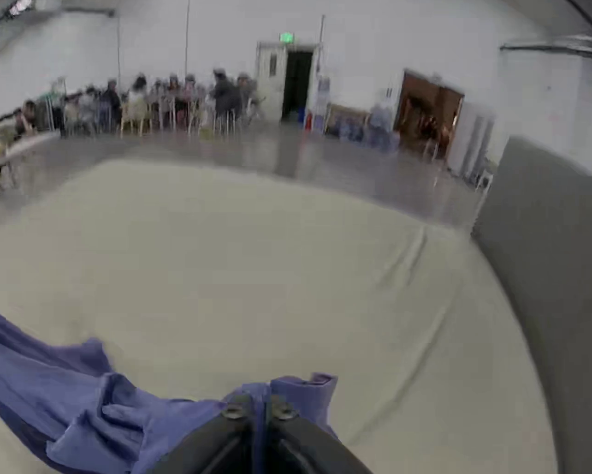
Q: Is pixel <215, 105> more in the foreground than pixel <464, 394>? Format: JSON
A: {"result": false}
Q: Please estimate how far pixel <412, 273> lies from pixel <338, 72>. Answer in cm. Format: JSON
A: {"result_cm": 650.9}
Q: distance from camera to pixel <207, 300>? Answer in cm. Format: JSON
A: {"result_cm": 50.9}
